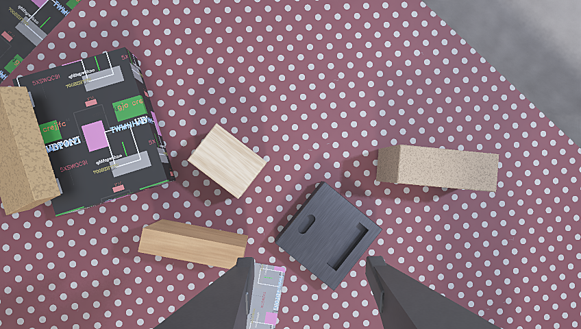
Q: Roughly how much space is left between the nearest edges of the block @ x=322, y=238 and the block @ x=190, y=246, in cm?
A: About 3 cm
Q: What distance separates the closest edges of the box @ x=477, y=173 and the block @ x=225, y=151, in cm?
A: About 12 cm
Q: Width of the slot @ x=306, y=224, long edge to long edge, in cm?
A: About 1 cm
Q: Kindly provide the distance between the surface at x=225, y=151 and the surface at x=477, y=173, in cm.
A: About 23 cm
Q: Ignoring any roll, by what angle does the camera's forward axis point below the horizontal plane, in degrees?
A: About 86°
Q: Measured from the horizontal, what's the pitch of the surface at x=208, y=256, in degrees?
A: About 0°
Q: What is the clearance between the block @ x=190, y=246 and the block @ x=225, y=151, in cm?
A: About 4 cm
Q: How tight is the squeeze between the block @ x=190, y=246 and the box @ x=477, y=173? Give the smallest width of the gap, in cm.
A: About 15 cm
